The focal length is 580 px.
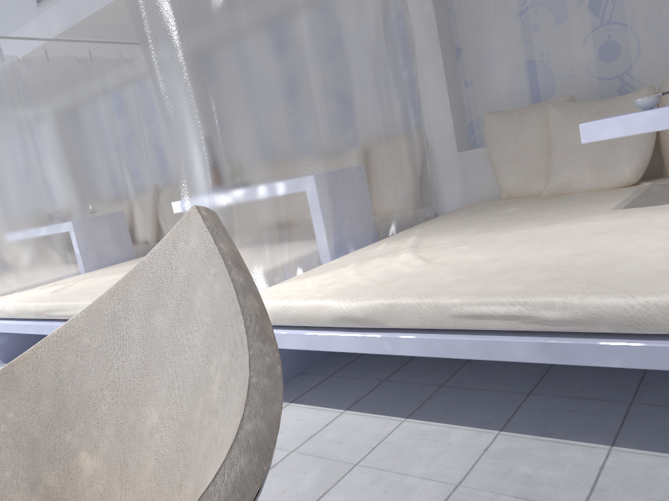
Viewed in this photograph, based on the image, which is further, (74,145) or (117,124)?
(117,124)

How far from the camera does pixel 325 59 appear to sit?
270 cm

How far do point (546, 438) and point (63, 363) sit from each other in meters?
1.15

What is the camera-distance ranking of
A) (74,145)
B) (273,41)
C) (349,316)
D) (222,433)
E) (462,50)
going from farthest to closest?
(74,145) → (462,50) → (273,41) → (349,316) → (222,433)

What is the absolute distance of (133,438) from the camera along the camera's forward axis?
96cm

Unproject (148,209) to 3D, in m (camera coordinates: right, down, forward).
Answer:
(-1.41, -0.32, 4.40)

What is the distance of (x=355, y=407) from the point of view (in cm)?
188

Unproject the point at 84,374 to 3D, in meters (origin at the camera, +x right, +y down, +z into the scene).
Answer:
(-0.46, 0.23, 1.08)

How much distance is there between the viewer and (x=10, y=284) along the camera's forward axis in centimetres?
361

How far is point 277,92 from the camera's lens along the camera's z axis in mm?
2395

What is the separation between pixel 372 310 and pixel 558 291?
0.49m

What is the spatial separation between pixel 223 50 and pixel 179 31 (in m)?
0.23

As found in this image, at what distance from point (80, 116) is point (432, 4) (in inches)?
98.1

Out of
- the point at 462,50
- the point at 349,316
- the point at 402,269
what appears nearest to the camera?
the point at 349,316

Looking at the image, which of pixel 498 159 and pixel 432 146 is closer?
pixel 498 159

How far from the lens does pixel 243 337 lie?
773mm

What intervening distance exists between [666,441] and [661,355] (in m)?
0.32

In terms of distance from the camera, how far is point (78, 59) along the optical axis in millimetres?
4060

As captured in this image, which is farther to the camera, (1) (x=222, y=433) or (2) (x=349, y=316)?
(2) (x=349, y=316)

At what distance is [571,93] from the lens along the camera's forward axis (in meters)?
3.22

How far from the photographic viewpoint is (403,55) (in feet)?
10.6

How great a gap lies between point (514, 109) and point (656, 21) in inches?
30.8

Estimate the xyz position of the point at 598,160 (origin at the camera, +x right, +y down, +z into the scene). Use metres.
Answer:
(1.28, -0.43, 2.80)
